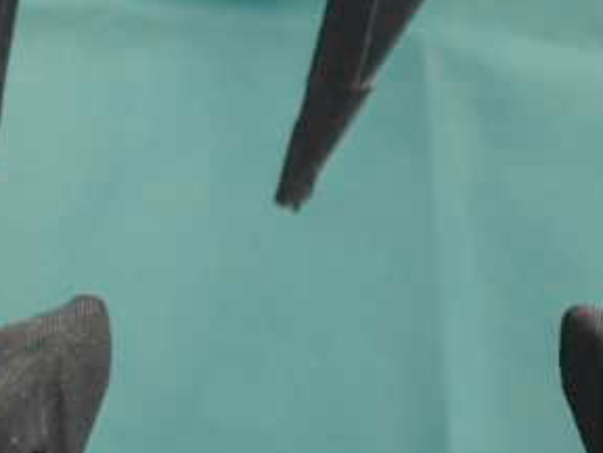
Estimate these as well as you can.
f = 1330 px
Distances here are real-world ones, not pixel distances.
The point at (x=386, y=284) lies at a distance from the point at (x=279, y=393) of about 6.9 cm.
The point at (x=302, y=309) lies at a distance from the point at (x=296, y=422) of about 5.2 cm.
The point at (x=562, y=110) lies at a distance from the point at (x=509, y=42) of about 4.7 cm.
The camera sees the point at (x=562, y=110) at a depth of 60.9 cm.
